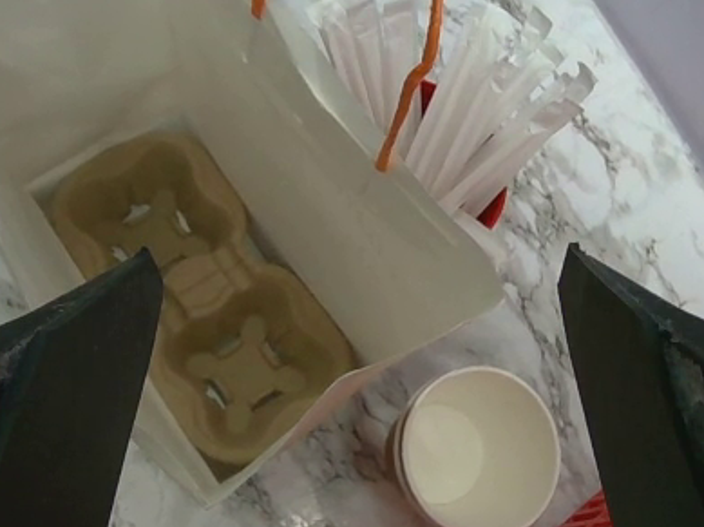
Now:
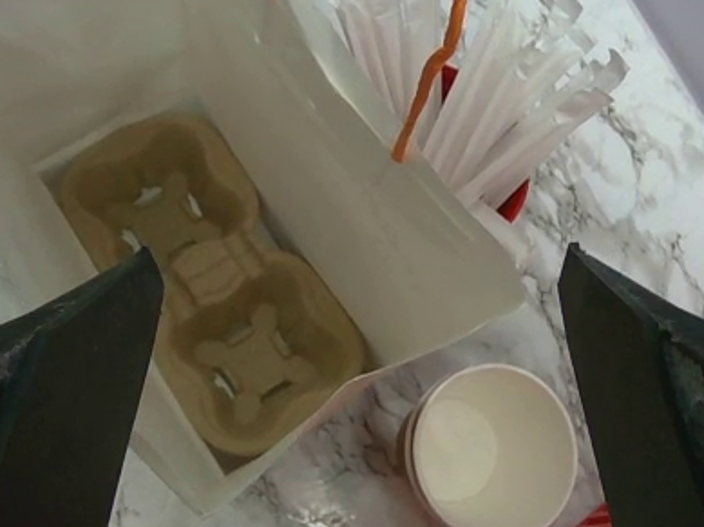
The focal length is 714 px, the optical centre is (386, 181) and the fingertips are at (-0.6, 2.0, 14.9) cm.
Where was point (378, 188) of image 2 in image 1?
[363, 197]
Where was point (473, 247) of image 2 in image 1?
[455, 252]
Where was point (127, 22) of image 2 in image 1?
[119, 45]
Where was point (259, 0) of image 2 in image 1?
[247, 22]
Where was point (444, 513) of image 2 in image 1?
[434, 514]
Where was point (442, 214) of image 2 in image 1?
[425, 221]
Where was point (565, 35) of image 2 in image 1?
[537, 49]
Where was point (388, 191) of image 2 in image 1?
[372, 200]
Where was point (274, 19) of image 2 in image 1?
[261, 39]
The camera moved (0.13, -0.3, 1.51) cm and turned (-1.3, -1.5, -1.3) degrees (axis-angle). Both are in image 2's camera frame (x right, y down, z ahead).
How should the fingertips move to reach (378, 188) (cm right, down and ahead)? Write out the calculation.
In image 1: (363, 197)
Lens distortion: small
Corrected for the turn = (363, 197) rotated by (1.3, 1.5, 1.3) degrees = (382, 180)
Disparity in y = 180 - 188 = -8 px, too small to triangulate
Depth by eye: about 26.9 cm
Right of the camera = (x - centre x) * depth / focal length = (378 - 386) * 26.9 / 714 = -0.3 cm
Down from the camera = (y - centre y) * depth / focal length = (188 - 181) * 26.9 / 714 = 0.3 cm
From the fingertips = (right, down, depth) - fingertips = (-0.3, 0.3, 26.9) - (-0.6, 2.0, 14.9) = (0.3, -1.7, 12.0) cm
Would closing now pinch that exact spot? no
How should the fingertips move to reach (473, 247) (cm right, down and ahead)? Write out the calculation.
In image 1: (455, 252)
Lens distortion: small
Corrected for the turn = (455, 252) rotated by (1.3, 1.5, 1.3) degrees = (472, 238)
Disparity in y = 238 - 247 = -9 px, too small to triangulate
Depth by eye: about 23.4 cm
Right of the camera = (x - centre x) * depth / focal length = (473 - 386) * 23.4 / 714 = 2.9 cm
Down from the camera = (y - centre y) * depth / focal length = (247 - 181) * 23.4 / 714 = 2.2 cm
From the fingertips = (right, down, depth) - fingertips = (2.9, 2.2, 23.4) - (-0.6, 2.0, 14.9) = (3.5, 0.2, 8.5) cm
Would closing now pinch that exact spot? no
